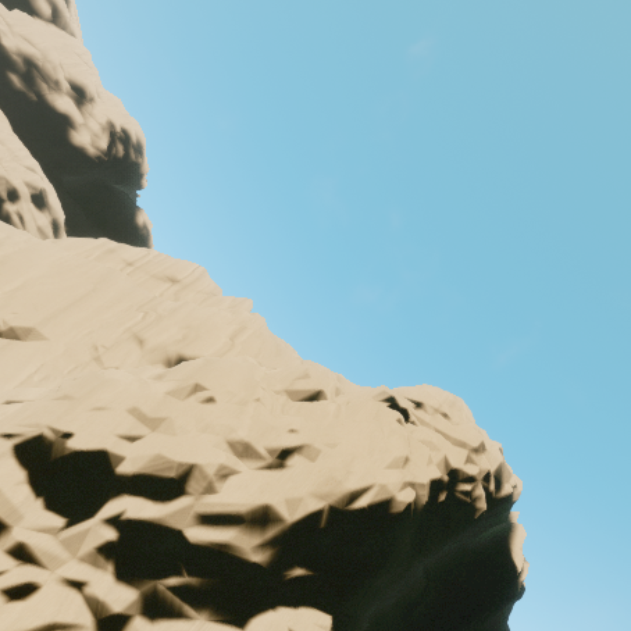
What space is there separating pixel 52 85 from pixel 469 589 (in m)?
93.4

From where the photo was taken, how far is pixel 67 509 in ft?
39.8

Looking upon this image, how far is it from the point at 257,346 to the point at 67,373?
8776mm

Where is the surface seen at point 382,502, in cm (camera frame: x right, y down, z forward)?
(198, 547, 1238)

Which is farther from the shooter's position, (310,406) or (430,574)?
(430,574)

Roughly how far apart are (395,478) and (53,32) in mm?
101840

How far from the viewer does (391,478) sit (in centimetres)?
1270

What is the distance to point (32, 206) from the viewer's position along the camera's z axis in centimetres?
6651

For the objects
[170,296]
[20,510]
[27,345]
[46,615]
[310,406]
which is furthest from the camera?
[170,296]

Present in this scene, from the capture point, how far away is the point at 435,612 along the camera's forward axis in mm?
16398

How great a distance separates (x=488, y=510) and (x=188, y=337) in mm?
16197

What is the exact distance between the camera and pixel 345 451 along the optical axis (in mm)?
13716

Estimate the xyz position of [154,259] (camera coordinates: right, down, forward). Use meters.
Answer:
(-11.86, -3.98, 34.35)

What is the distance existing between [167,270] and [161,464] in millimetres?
23728

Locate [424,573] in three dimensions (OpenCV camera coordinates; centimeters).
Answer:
(456, 1074, 1729)

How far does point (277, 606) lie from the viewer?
11289 millimetres

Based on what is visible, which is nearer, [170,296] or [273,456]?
[273,456]

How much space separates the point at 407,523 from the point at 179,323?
54.7 feet

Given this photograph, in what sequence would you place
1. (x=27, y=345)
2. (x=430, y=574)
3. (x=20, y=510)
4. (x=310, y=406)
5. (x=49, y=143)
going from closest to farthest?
(x=20, y=510) → (x=310, y=406) → (x=430, y=574) → (x=27, y=345) → (x=49, y=143)

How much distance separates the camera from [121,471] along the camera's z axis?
12377 millimetres

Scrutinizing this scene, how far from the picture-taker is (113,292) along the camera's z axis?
86.8 ft

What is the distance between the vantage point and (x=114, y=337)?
22395 millimetres

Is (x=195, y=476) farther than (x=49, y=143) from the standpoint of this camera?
No
